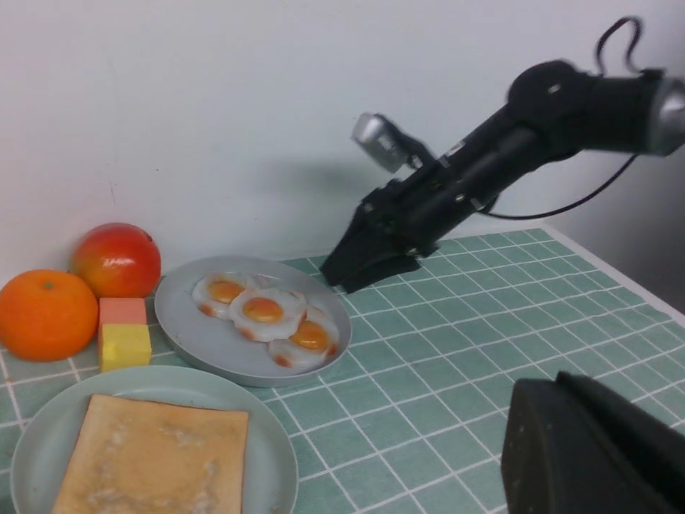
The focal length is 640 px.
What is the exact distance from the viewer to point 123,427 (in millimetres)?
452

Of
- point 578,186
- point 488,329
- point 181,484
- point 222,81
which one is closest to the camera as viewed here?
point 181,484

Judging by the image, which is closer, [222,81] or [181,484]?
[181,484]

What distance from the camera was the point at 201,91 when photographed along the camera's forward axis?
57.4 cm

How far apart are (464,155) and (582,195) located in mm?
628

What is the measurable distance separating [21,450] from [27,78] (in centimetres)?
27.7

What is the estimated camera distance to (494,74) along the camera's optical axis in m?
0.776

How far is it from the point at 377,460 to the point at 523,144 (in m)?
0.281

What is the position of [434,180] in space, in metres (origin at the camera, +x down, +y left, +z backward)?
(-0.062, -0.074, -0.527)

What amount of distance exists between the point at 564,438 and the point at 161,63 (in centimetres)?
51.6

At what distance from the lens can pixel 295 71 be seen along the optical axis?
61.9 centimetres

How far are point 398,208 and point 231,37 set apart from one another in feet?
0.690

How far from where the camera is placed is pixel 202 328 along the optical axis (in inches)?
23.51

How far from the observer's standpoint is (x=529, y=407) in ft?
0.349

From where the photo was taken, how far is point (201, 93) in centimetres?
57.6

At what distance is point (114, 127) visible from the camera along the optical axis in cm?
54.8

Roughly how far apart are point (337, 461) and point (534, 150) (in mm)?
292

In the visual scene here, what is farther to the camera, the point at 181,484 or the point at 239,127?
the point at 239,127

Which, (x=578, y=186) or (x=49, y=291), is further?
(x=578, y=186)

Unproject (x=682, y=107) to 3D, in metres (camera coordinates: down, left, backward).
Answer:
(-0.103, -0.233, -0.461)

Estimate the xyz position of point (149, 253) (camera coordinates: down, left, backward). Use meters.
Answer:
(-0.003, 0.176, -0.578)

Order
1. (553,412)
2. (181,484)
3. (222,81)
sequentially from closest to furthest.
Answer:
1. (553,412)
2. (181,484)
3. (222,81)

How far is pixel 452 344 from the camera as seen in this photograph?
0.730 m
